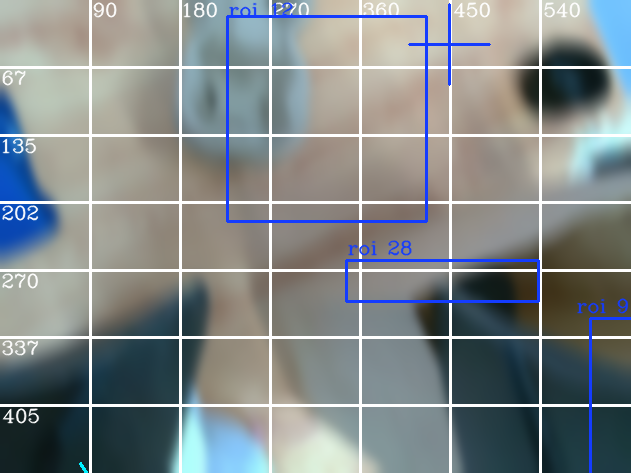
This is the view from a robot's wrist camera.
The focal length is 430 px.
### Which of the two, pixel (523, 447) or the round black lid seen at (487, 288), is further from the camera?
the round black lid seen at (487, 288)

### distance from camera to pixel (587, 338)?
about 32.9 cm

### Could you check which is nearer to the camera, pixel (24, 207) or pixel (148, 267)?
pixel (24, 207)

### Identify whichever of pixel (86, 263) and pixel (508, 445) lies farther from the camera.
pixel (86, 263)

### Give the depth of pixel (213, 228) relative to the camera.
about 41.9 cm

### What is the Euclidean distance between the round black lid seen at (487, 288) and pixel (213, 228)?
about 26.0 cm

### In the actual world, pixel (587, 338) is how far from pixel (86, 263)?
about 42.3 cm

